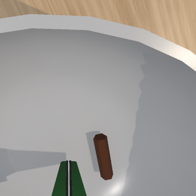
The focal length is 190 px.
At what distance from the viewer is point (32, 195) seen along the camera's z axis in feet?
0.408

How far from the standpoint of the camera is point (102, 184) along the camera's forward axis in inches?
5.17

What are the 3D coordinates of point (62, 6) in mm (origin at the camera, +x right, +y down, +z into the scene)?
(-17, -44, 90)

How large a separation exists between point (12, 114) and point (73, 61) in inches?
1.92

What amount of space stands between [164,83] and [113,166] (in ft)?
0.234

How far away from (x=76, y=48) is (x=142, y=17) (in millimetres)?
48

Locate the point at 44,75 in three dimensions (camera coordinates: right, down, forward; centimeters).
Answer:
(-2.6, -1.1, 8.8)

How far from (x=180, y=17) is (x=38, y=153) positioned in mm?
109

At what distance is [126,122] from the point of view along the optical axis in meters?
0.113

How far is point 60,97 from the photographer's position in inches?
4.00

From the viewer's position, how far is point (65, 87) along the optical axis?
0.324 ft

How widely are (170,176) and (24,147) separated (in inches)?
3.37

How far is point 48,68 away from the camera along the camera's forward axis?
0.277 feet

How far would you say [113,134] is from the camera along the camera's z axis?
11.8 centimetres

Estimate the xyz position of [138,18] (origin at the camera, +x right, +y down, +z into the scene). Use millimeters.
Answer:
(20, -40, 99)

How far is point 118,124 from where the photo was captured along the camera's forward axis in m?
0.115

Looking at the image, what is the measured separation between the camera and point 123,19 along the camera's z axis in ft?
0.322
